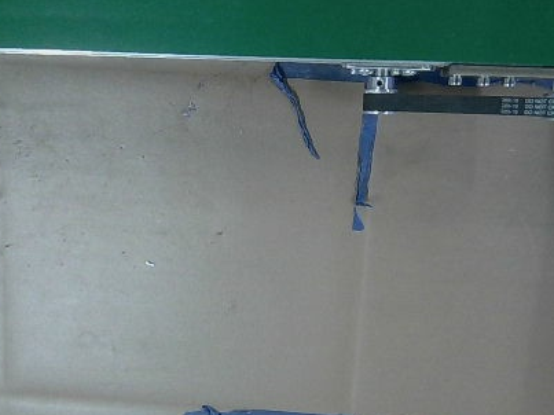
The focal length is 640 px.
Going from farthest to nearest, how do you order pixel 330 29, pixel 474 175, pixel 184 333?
pixel 184 333
pixel 474 175
pixel 330 29

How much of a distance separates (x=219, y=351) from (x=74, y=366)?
0.342 ft

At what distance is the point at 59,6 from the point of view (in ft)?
1.135

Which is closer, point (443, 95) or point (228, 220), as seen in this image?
point (443, 95)

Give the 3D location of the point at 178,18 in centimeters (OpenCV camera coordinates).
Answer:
(-5.3, -10.1, 34.2)

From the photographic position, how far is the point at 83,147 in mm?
430

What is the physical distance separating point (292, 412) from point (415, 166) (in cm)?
19.2

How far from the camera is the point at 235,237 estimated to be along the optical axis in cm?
43.3

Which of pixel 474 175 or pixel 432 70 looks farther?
pixel 474 175

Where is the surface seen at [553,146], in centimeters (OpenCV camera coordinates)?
(17.8, -3.9, 40.9)

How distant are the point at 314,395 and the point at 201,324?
9.3 cm

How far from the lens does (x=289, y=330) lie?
0.440 m

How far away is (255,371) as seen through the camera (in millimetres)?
447

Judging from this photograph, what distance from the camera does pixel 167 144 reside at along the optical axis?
0.426m

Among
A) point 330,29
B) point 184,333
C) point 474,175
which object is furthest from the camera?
point 184,333

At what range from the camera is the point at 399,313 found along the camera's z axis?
17.05 inches

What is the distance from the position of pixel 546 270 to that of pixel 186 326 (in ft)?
0.810

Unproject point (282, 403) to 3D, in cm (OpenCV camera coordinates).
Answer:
(0.4, 13.8, 44.9)

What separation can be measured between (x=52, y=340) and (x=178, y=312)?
9.2 centimetres

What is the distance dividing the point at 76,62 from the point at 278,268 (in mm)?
190

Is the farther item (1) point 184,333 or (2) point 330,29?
(1) point 184,333

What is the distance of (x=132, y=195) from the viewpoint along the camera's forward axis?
0.433 metres

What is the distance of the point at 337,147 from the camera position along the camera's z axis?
418mm
